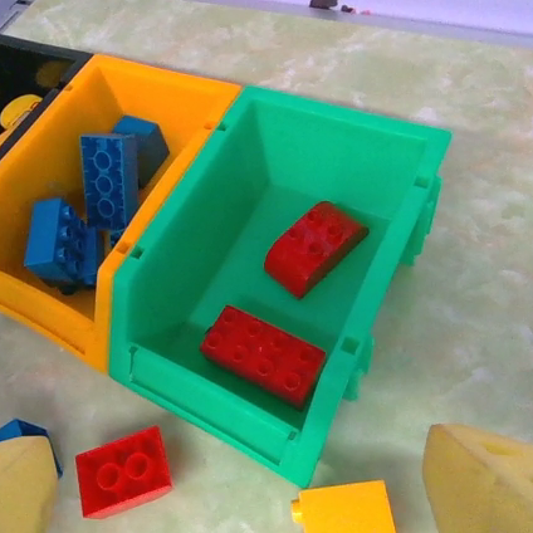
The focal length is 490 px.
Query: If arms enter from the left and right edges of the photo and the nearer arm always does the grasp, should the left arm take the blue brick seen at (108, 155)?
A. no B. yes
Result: B
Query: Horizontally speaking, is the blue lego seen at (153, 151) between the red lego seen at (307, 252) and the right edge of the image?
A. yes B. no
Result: B
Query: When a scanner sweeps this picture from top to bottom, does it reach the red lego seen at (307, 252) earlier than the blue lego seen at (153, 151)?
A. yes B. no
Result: B
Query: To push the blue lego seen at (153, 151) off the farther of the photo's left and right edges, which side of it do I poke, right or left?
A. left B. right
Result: A
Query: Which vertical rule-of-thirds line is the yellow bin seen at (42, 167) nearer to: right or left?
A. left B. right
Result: A
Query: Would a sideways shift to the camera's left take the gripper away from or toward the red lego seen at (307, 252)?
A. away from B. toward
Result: A
